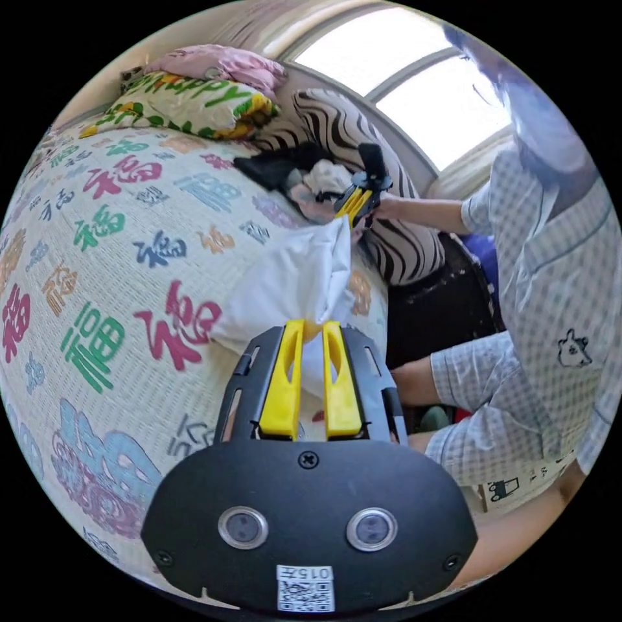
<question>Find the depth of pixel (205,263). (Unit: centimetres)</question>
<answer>It's roughly 23.2 centimetres from the lens.</answer>
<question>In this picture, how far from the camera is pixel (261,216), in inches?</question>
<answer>Estimated at 14.1 inches.</answer>
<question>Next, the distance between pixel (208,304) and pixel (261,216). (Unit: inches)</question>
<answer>My estimate is 9.9 inches.</answer>
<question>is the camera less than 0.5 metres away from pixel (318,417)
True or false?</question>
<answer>True.</answer>
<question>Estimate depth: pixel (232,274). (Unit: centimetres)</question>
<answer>The camera is 25.5 centimetres from pixel (232,274).</answer>
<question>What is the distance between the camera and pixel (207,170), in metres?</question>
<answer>0.318 metres.</answer>
